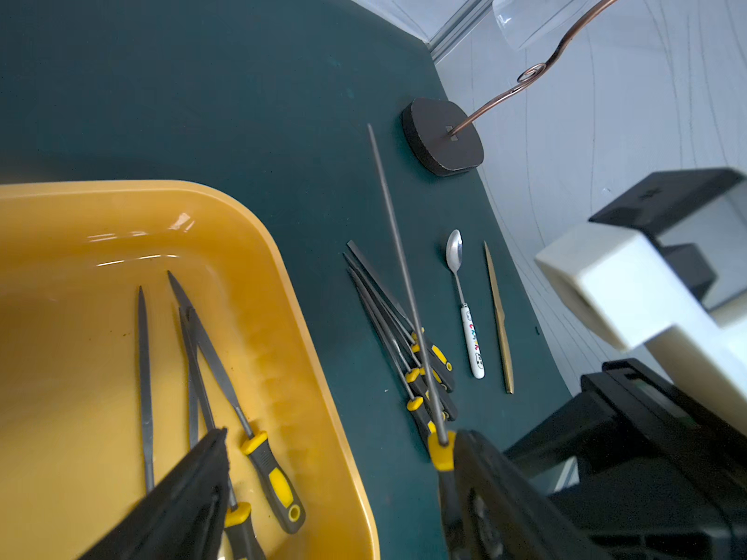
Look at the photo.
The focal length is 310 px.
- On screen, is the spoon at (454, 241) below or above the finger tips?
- The spoon at (454, 241) appears above the finger tips in the shot.
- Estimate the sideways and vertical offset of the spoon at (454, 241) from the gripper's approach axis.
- Move the gripper 144 mm right and 67 mm down.
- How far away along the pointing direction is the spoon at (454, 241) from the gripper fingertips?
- That'd be 327 mm.
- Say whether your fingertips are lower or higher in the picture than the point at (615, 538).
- The fingertips are higher in the picture.
